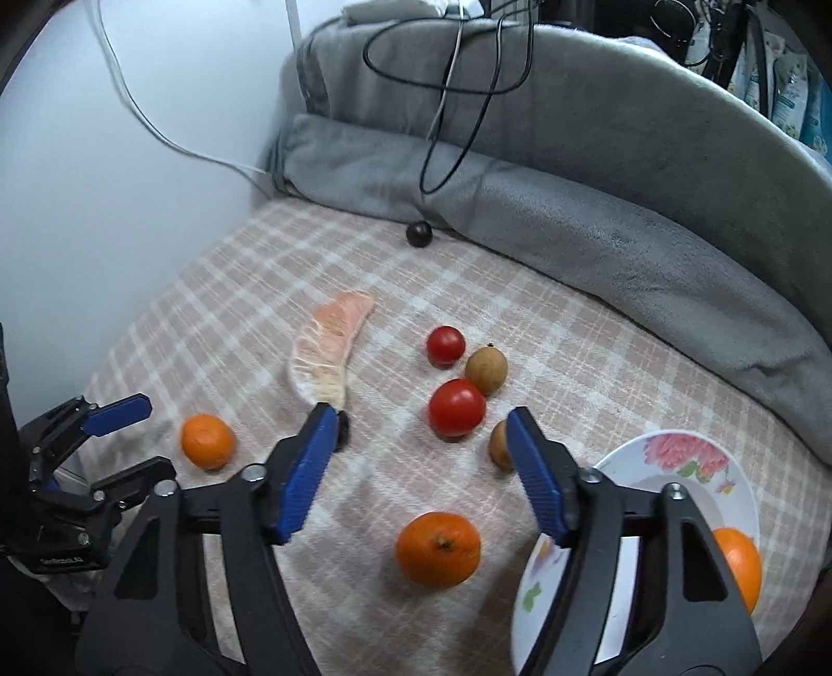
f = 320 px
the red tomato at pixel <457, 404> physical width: 3 centimetres
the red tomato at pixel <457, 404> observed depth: 16 centimetres
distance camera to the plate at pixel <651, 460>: 13 centimetres
